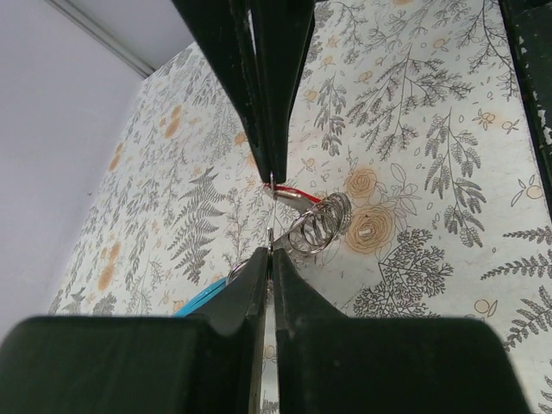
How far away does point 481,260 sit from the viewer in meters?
0.194

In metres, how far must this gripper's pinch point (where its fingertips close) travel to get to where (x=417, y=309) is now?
0.113

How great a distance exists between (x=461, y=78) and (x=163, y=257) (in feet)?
1.184

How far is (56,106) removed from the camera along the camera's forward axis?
68.0 cm

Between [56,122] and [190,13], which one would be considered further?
[56,122]

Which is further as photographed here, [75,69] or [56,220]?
[75,69]

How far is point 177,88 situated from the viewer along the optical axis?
0.642 m

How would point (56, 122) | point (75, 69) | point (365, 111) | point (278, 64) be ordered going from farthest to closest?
1. point (75, 69)
2. point (56, 122)
3. point (365, 111)
4. point (278, 64)

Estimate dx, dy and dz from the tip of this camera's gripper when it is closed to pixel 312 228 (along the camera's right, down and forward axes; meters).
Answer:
(0.020, -0.010, 0.007)

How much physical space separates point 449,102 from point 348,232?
4.91 inches

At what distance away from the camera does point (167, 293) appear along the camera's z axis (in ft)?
1.237

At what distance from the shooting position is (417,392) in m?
0.030

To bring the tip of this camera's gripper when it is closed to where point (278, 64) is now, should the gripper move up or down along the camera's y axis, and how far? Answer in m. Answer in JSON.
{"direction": "up", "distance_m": 0.067}

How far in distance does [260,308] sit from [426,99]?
0.808 feet

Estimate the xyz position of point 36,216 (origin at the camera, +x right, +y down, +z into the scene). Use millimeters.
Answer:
(-451, 9, 619)

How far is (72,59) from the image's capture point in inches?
28.53

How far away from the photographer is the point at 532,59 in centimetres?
22.2

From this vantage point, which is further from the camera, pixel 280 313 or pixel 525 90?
pixel 525 90

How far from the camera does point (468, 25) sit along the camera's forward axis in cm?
27.0

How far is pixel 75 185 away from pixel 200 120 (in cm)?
35.2

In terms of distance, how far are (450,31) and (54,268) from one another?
714 millimetres

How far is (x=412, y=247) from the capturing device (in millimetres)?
223

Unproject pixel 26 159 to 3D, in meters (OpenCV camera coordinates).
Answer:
(-0.472, -0.096, 0.621)

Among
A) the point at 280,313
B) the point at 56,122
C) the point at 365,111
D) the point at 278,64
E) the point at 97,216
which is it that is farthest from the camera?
the point at 56,122

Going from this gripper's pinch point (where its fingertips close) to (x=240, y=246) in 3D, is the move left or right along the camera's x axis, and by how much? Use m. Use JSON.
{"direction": "left", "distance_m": 0.034}

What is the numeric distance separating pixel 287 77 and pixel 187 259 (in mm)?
304

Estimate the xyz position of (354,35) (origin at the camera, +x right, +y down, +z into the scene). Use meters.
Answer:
(0.082, -0.190, 0.361)
